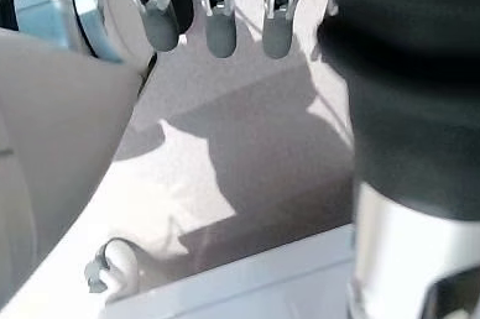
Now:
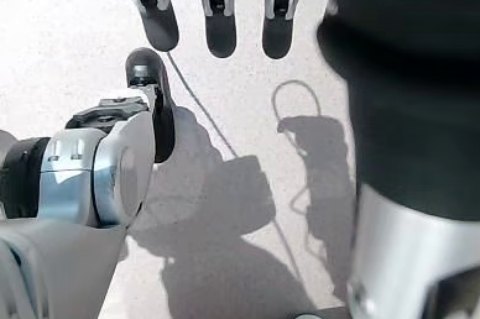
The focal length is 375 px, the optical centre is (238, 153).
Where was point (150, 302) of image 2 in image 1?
[211, 183]
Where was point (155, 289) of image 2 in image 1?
[210, 169]
